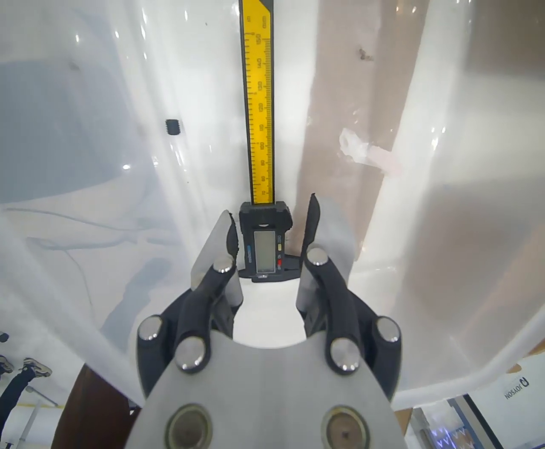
| closer one (the surface at (x=253, y=140), the surface at (x=209, y=291)) | The surface at (x=209, y=291). |
| lens-to-yellow-and-black digital caliper at (x=256, y=106) distance | 10.5cm. |
| camera-to-surface at (x=469, y=399) distance | 207.1cm. |
| lens-to-surface at (x=345, y=48) distance | 10.1cm. |
| camera depth of the surface at (x=389, y=39) | 9.9cm. |
